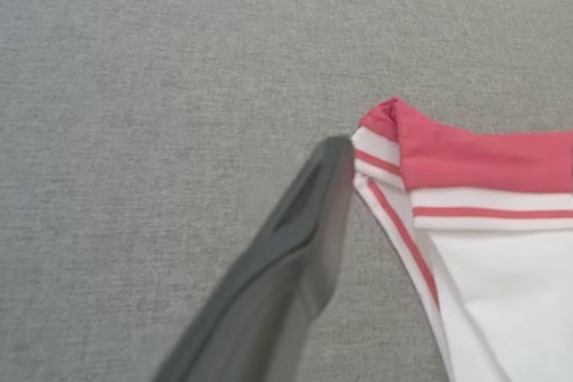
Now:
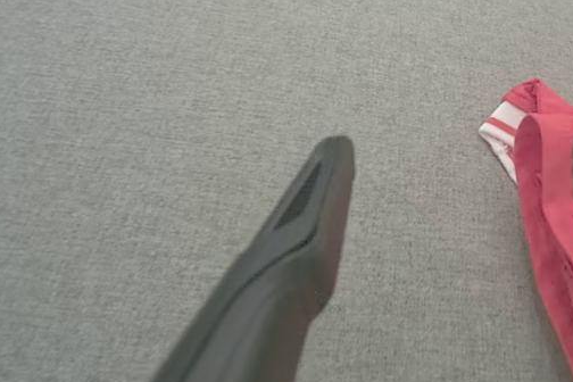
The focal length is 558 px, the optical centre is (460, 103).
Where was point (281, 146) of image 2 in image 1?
[87, 213]
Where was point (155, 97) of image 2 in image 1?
out of view
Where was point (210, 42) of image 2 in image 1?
[0, 91]
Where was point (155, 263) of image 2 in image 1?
out of view
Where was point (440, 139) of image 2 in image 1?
[288, 177]
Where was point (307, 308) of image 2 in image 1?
on the gripper
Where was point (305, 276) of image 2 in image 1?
on the gripper
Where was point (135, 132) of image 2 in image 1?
out of view
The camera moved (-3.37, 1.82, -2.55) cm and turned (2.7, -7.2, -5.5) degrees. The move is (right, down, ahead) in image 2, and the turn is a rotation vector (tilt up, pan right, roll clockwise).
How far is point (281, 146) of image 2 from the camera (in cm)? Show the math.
Match in image 1: (87, 213)
Lens distortion: too large to triangulate
Depth by eye ≈ 22.4 cm
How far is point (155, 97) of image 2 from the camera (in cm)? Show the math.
Match in image 1: out of view, so can't triangulate
Depth by eye ≈ 22.5 cm
